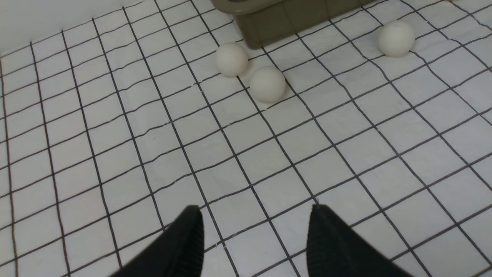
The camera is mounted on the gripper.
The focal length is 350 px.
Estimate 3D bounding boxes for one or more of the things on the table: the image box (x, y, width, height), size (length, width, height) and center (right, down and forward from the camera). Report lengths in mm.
1. white ball: [250, 67, 36, 36]; [39, 30, 32]; [25, -58, 395] mm
2. white ball: [378, 20, 38, 37]; [37, 30, 27]; [175, -115, 409] mm
3. white ball: [215, 42, 33, 35]; [38, 27, 32]; [-17, -93, 423] mm

